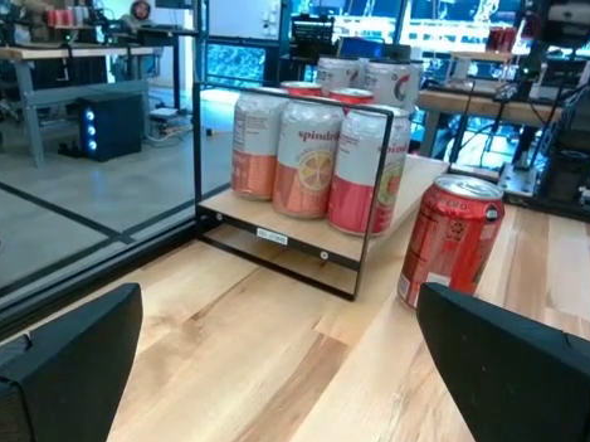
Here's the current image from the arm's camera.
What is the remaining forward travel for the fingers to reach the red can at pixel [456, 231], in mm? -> Around 205 mm forward.
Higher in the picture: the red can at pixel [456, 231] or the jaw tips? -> The red can at pixel [456, 231] is higher in the picture.
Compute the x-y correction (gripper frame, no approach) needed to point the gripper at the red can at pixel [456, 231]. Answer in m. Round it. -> In the end effector's frame, pointing the fingers straight at the red can at pixel [456, 231] calls for a shift of 0.16 m to the right and 0.06 m down.
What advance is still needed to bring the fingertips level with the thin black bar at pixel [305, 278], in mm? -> 269 mm.
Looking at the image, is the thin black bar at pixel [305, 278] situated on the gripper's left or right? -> It's right for the thin black bar at pixel [305, 278].
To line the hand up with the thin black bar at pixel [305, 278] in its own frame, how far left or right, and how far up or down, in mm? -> The in-plane displacement from the gripper axis to the thin black bar at pixel [305, 278] amounts to 51 mm to the right and 130 mm down.
